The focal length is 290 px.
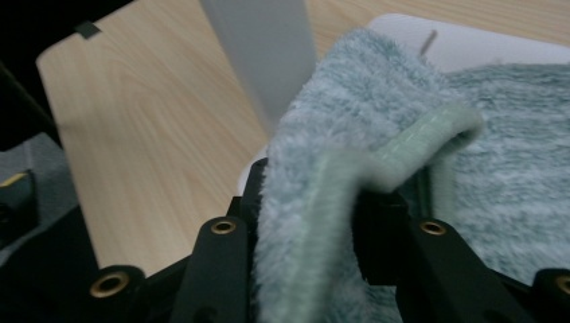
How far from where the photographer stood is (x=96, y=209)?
0.189 meters

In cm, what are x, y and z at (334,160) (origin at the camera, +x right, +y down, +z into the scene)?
(1.3, 0.0, 7.8)

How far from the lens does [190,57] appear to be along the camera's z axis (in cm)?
26.6

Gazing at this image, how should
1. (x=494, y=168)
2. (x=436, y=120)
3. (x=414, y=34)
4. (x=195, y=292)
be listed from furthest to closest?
(x=414, y=34) → (x=494, y=168) → (x=436, y=120) → (x=195, y=292)

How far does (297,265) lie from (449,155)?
0.072m

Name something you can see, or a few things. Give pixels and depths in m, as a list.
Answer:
- grey-green cloth [377,167]: 0.081 m

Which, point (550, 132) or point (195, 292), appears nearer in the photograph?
point (195, 292)

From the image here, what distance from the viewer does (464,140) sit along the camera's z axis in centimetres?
10.7

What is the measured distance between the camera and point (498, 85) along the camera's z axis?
16.1cm

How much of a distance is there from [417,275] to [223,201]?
0.413 ft

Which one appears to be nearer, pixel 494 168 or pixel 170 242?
pixel 494 168

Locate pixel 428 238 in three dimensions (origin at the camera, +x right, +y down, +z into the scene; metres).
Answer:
(0.033, 0.018, 0.066)

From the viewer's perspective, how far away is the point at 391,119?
0.095 metres

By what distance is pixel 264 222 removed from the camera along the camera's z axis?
73 mm

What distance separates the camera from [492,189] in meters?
0.112

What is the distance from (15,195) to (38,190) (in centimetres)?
7.5

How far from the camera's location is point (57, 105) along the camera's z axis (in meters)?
0.271

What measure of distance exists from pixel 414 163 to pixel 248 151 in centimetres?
11.8
